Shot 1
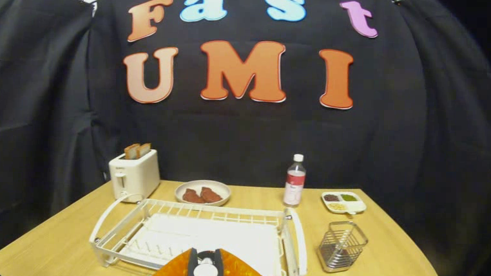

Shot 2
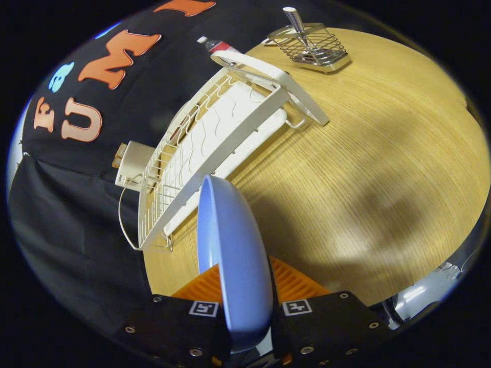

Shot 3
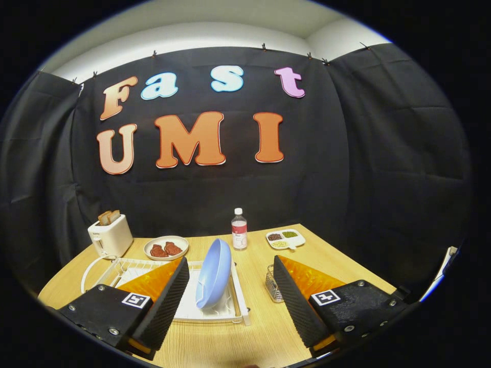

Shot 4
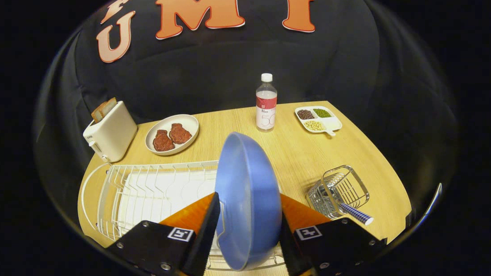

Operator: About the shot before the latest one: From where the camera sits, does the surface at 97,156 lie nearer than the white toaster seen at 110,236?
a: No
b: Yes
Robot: a
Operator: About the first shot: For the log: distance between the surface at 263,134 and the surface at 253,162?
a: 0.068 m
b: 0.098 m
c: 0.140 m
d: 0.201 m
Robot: c
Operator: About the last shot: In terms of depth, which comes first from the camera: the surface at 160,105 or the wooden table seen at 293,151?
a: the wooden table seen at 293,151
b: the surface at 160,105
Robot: a
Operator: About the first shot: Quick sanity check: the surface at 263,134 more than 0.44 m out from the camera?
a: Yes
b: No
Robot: a
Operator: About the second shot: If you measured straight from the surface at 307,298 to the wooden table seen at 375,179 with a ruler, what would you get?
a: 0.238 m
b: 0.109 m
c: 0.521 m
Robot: b
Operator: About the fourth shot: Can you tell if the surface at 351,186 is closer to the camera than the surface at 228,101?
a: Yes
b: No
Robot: a
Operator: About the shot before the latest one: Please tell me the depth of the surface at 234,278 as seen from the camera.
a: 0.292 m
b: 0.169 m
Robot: a
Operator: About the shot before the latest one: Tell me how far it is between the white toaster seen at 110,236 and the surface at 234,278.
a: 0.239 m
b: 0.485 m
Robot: b
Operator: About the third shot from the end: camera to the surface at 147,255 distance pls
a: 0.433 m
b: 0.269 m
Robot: a
